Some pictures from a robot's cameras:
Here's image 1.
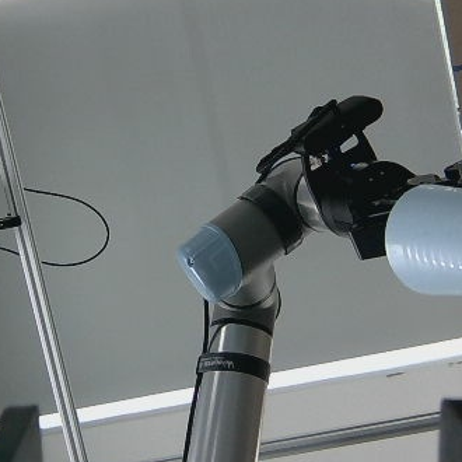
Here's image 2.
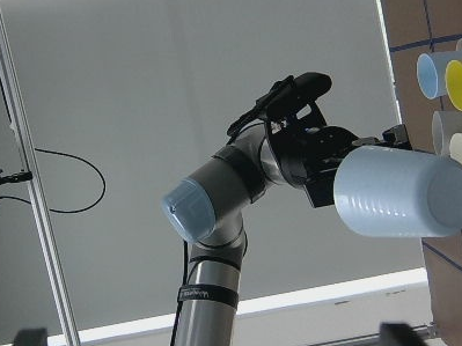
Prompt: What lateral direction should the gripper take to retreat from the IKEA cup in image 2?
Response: left

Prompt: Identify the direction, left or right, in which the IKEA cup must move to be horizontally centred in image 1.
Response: left

